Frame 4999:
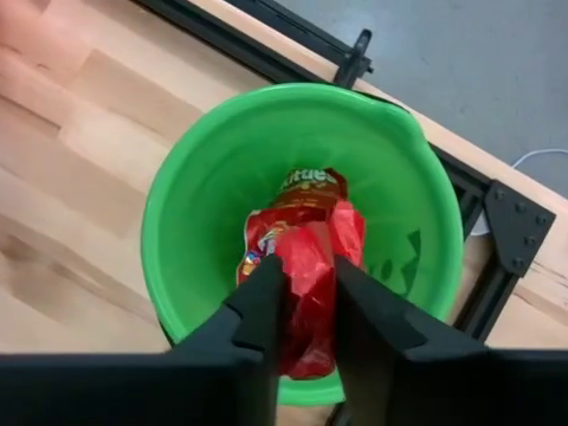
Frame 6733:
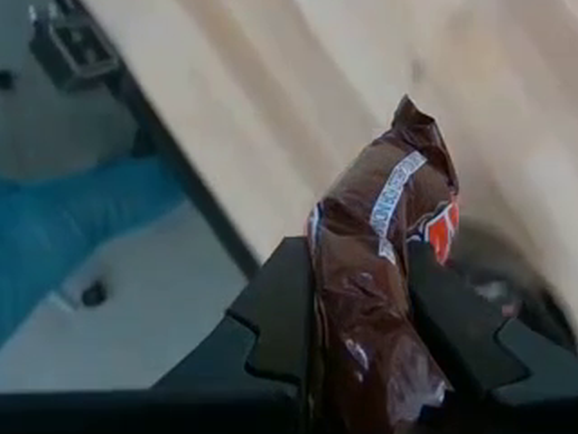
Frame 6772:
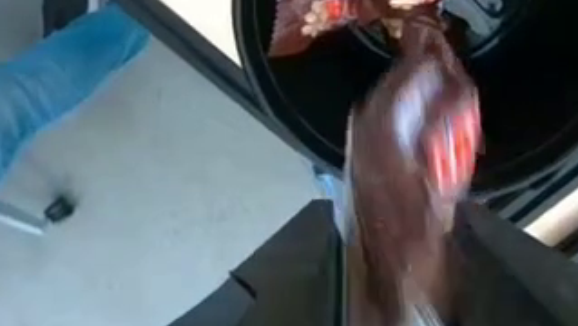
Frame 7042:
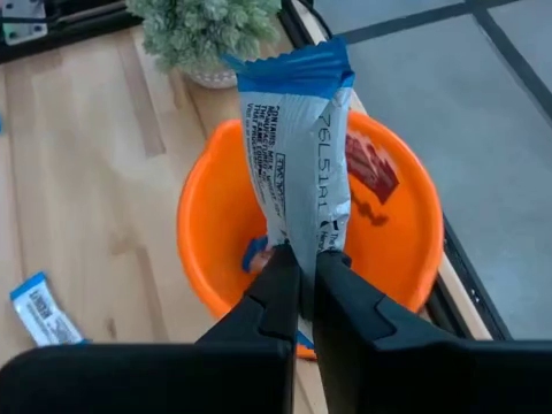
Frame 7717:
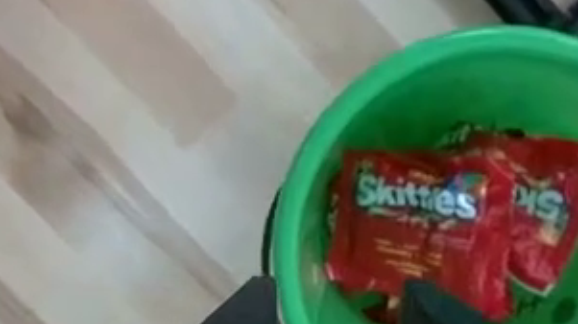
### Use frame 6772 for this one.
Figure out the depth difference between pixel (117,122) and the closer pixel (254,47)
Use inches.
47.4 inches

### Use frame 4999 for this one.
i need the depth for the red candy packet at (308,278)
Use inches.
3.5 inches

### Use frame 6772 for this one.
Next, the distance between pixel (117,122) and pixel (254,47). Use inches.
49.8 inches

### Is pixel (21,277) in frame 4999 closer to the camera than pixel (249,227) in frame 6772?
yes

